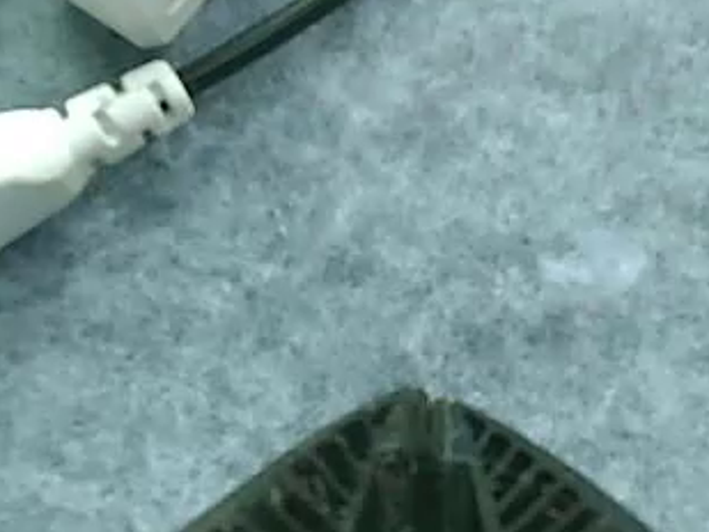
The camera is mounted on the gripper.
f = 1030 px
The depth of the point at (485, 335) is 14 centimetres.
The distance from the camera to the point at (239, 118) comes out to 14 centimetres.
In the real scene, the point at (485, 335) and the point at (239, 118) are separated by 4 centimetres, point to point.
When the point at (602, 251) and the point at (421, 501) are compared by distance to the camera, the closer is the point at (421, 501).
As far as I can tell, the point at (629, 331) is 14 centimetres from the camera.
